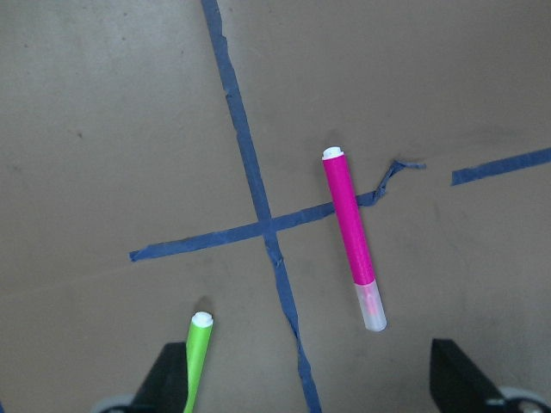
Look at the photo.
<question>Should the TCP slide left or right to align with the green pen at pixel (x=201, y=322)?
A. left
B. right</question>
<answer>A. left</answer>
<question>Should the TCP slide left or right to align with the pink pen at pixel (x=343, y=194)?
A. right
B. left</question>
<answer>A. right</answer>
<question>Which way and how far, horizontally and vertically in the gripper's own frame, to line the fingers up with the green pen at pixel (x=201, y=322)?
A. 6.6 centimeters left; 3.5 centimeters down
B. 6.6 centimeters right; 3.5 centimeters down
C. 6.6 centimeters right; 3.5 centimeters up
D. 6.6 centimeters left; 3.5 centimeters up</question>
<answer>A. 6.6 centimeters left; 3.5 centimeters down</answer>
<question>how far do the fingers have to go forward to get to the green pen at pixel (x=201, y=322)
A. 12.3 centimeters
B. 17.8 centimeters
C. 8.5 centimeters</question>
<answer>A. 12.3 centimeters</answer>
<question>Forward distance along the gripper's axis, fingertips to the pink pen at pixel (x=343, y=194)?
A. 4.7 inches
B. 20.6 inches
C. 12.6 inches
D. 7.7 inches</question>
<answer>A. 4.7 inches</answer>
